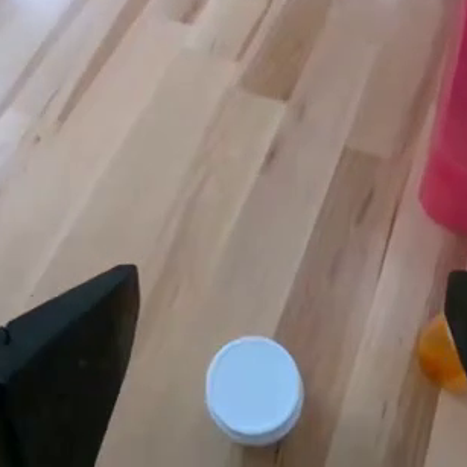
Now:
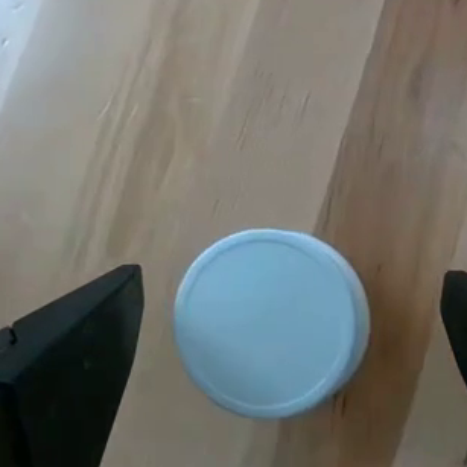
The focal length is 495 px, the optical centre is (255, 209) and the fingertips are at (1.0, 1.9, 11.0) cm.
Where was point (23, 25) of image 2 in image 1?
[80, 197]
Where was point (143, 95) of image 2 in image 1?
[163, 249]
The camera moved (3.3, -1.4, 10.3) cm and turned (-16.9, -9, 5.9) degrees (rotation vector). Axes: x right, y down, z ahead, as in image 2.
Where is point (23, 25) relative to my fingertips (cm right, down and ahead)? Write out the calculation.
In image 1: (80, 197)
Lens distortion: small
Corrected for the turn = (80, 197) rotated by (16.9, 9, -5.9) degrees = (150, 64)
Disparity in x = 150 - 23 = 127 px
Pixels from centre = 150 - 255 = -105 px
Depth = (focal length * move right - pixels from centre * move ahead) / disparity = (495 * 3.3 - (-105) * 10.3) / 127 = (1633.5 - (-1081.5)) / 127 = 2715 / 127 = 21.4 cm
Right of the camera = (x - centre x) * depth / focal length = (23 - 255) * 21.4 / 495 = -10.0 cm
Down from the camera = (y - centre y) * depth / focal length = (25 - 209) * 21.4 / 495 = -8.0 cm
From the fingertips = (right, down, depth) - fingertips = (-10.0, -8.0, 21.4) - (1.0, 1.9, 11.0) = (-11.0, -9.9, 10.4) cm
Between the fingers? no
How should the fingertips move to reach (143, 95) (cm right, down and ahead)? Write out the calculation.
In image 1: (163, 249)
Lens distortion: small
Corrected for the turn = (163, 249) rotated by (16.9, 9, -5.9) degrees = (238, 107)
Disparity in x = 238 - 143 = 95 px
Pixels from centre = 238 - 255 = -17 px
Depth = (focal length * move right - pixels from centre * move ahead) / disparity = (495 * 3.3 - (-17) * 10.3) / 95 = (1633.5 - (-175.1)) / 95 = 1808.6 / 95 = 19.0 cm
Right of the camera = (x - centre x) * depth / focal length = (143 - 255) * 19.0 / 495 = -4.3 cm
Down from the camera = (y - centre y) * depth / focal length = (95 - 209) * 19.0 / 495 = -4.4 cm
From the fingertips = (right, down, depth) - fingertips = (-4.3, -4.4, 19.0) - (1.0, 1.9, 11.0) = (-5.3, -6.3, 8.0) cm
Between the fingers? no
